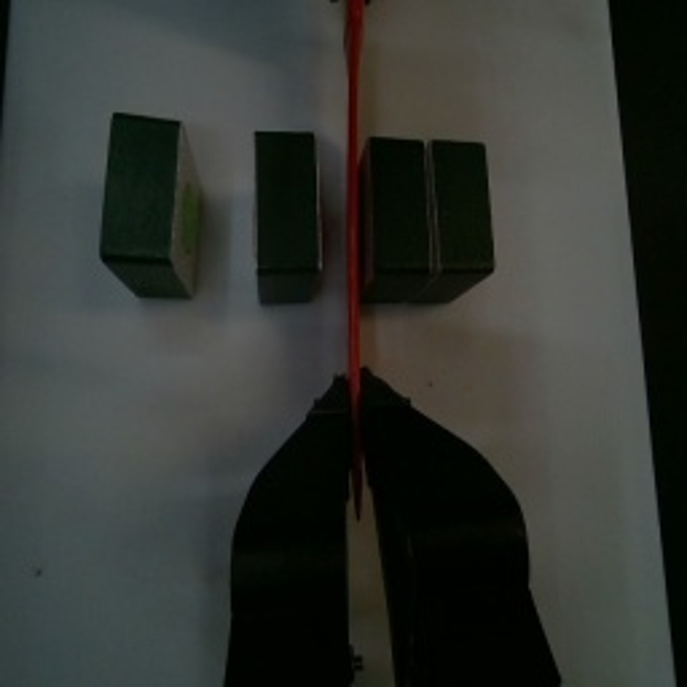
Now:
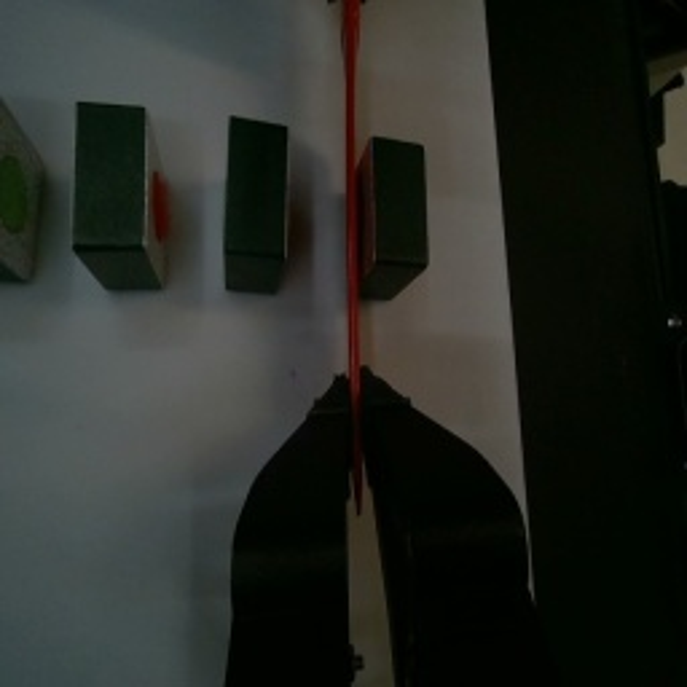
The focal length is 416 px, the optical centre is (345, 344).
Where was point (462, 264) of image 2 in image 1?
[595, 271]
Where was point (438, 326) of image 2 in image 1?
[573, 335]
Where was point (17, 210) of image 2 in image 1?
[189, 233]
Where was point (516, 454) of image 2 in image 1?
[654, 465]
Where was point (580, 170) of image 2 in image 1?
out of view
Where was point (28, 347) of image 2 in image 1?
[191, 361]
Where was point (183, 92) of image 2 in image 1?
[321, 107]
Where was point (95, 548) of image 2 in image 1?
hidden
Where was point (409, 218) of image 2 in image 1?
moved
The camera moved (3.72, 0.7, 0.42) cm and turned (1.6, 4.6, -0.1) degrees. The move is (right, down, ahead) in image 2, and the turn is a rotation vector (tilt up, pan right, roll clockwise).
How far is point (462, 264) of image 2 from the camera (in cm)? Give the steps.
In image 1: (595, 271)
Lens distortion: small, but non-square pixels can throw off triangulation
Depth: about 16.1 cm
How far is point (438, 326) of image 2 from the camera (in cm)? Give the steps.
In image 1: (573, 335)
Lens distortion: small
Corrected for the turn = (573, 335) rotated by (-1.6, -4.6, 0.1) degrees = (531, 347)
Parallax in x = 531 - 438 = 93 px
Pixels from centre = 531 - 345 = 186 px
Depth = (focal length * move right - pixels from centre * move ahead) / parallax = (416 * 3.72 - 186 * 0.42) / 93 = (1547.52 - 78.12) / 93 = 1469.4 / 93 = 15.8 cm
